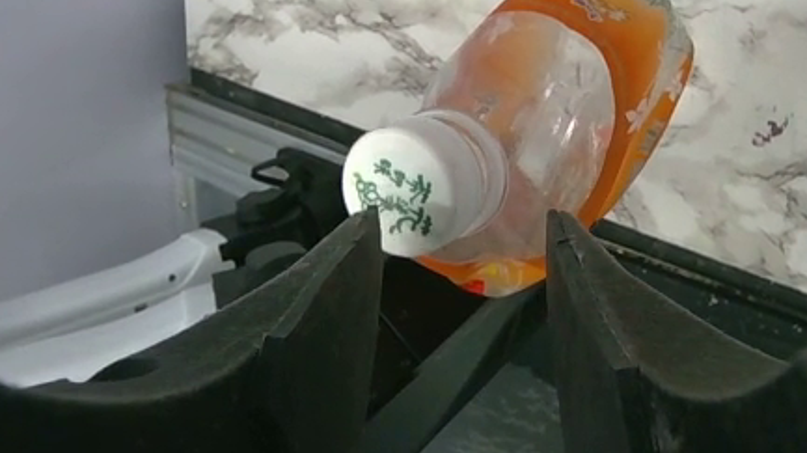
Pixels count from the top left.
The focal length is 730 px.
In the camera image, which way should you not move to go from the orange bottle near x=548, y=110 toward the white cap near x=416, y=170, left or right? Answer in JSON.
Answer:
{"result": "right"}
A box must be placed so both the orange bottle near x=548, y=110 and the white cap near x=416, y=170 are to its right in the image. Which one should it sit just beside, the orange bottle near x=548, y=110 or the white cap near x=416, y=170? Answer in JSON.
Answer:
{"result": "the white cap"}
